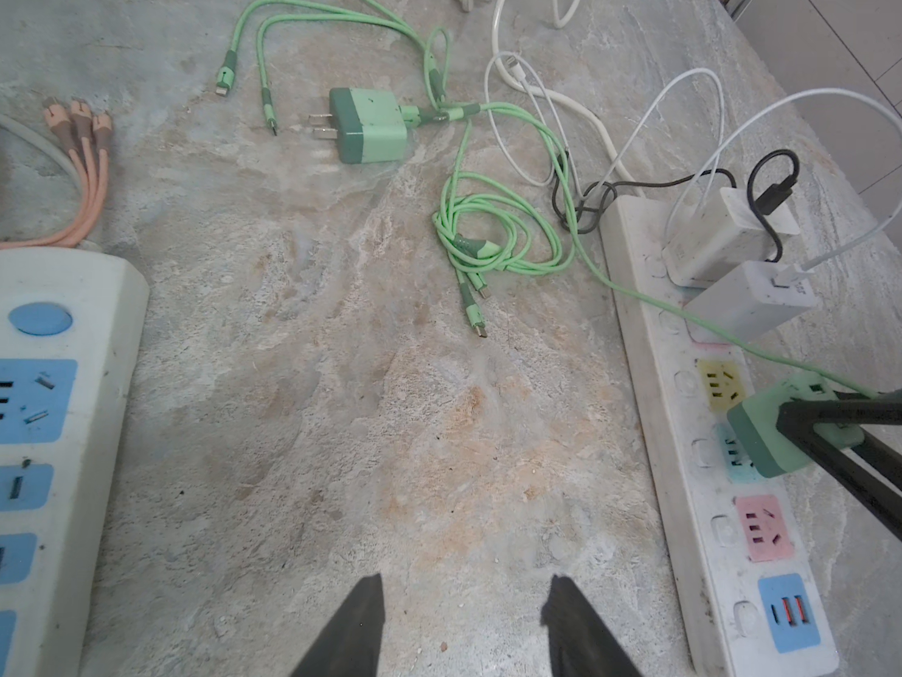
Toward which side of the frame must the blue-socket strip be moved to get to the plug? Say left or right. right
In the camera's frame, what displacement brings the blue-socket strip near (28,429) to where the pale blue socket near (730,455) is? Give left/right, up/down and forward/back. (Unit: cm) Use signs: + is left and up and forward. (-34.6, -3.1, +9.5)
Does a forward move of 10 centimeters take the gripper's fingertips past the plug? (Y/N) N
